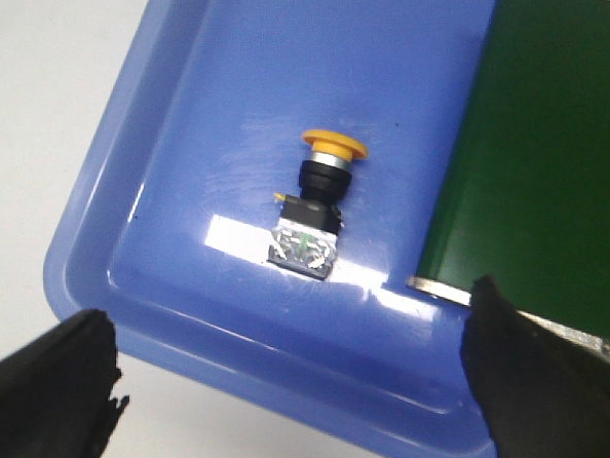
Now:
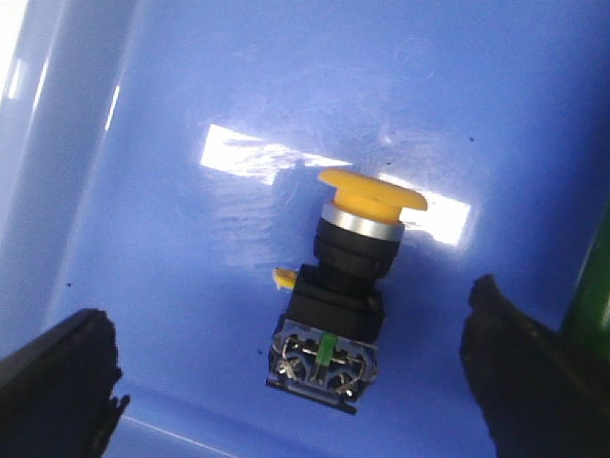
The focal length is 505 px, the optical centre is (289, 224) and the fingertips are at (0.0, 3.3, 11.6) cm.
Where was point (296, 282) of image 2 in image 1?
[286, 196]
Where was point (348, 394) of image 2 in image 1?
[319, 267]
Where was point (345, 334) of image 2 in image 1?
[317, 226]
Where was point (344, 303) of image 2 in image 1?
[316, 207]
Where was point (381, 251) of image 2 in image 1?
[340, 176]
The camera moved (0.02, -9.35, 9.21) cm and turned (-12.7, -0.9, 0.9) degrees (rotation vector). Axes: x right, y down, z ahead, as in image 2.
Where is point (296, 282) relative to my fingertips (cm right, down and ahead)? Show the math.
In image 1: (286, 196)
Lens distortion: small
With the camera's turn undone = (286, 196) rotated by (12.7, 0.9, -0.9) degrees = (293, 80)
Disparity in y = 80 − 282 = -202 px
Pixels from centre = 80 − 224 = -144 px
Depth = (focal length × move down − pixels from centre × move ahead) / disparity = (505 × (-9.35) − (-144) × 9.21) / (-202) = (-4721.75 − (-1326.24)) / (-202) = -3395.51 / (-202) = 16.8 cm
Right of the camera = (x − centre x) × depth / focal length = (296 − 289) × 16.8 / 505 = 0.2 cm
Down from the camera = (y − centre y) × depth / focal length = (282 − 224) × 16.8 / 505 = 1.9 cm
From the fingertips = (right, down, depth) − fingertips = (0.2, 1.9, 16.8) − (0.0, 3.3, 11.6) = (0.2, -1.4, 5.2) cm
Would closing now pinch that exact spot? no
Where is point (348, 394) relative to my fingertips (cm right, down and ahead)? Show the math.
In image 1: (319, 267)
Lens distortion: small
With the camera's turn undone = (319, 267) rotated by (12.7, 0.9, -0.9) degrees = (327, 154)
Disparity in y = 154 − 394 = -240 px
Pixels from centre = 154 − 224 = -70 px
Depth = (focal length × move down − pixels from centre × move ahead) / disparity = (505 × (-9.35) − (-70) × 9.21) / (-240) = (-4721.75 − (-644.7)) / (-240) = -4077.05 / (-240) = 17.0 cm
Right of the camera = (x − centre x) × depth / focal length = (348 − 289) × 17.0 / 505 = 2.0 cm
Down from the camera = (y − centre y) × depth / focal length = (394 − 224) × 17.0 / 505 = 5.7 cm
From the fingertips = (right, down, depth) − fingertips = (2.0, 5.7, 17.0) − (0.0, 3.3, 11.6) = (2.0, 2.4, 5.4) cm
Would closing now pinch that exact spot? no
